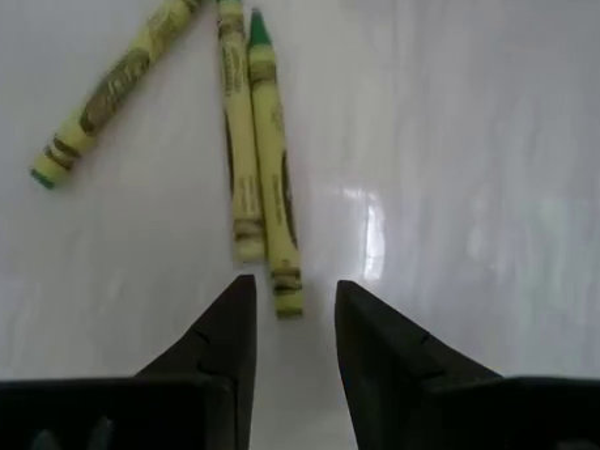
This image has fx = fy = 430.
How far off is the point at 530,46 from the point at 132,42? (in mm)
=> 125 millimeters
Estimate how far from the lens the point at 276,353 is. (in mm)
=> 115 millimeters
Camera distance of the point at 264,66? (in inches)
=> 4.8 inches
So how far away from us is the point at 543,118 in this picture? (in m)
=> 0.140 meters
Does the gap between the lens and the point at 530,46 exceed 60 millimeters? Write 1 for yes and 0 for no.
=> 1
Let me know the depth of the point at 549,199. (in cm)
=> 13.6 centimeters
